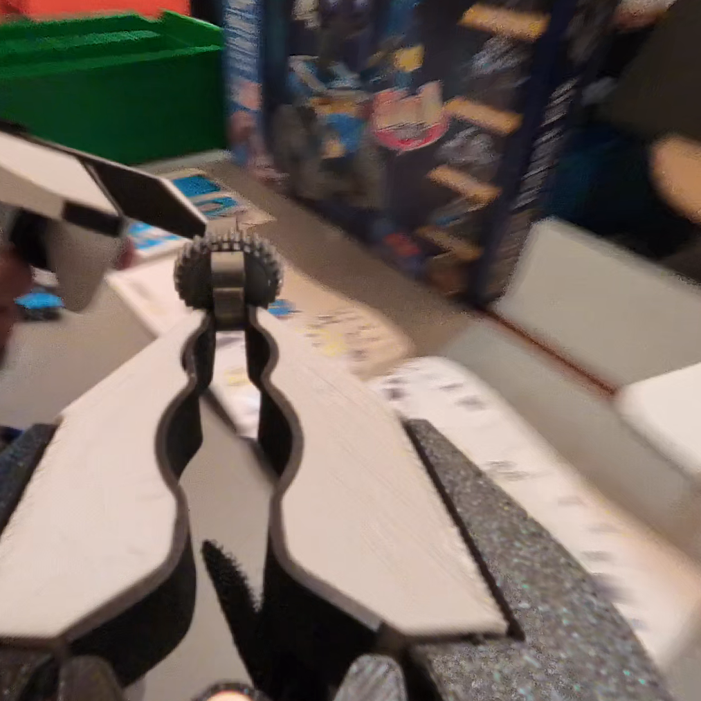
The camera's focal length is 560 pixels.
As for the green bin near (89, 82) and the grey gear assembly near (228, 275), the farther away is the green bin.
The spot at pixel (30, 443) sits 81 millimeters from the camera.
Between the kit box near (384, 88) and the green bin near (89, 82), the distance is 267 millimeters.
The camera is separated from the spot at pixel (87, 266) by 196 millimeters.
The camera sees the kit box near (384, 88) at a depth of 398 millimeters.
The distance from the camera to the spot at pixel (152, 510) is 73 millimeters.
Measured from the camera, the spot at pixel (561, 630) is 69 millimeters away.
